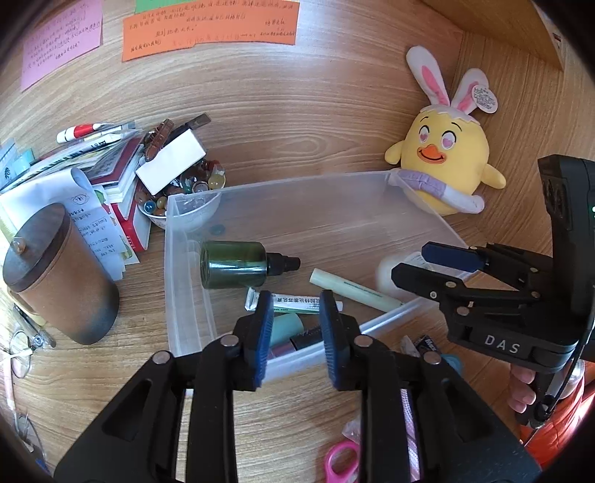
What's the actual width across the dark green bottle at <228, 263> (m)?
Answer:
about 0.039m
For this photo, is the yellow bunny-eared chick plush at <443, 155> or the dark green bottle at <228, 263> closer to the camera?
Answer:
the dark green bottle
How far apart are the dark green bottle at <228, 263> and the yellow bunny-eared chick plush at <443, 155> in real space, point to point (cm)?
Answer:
about 30.7cm
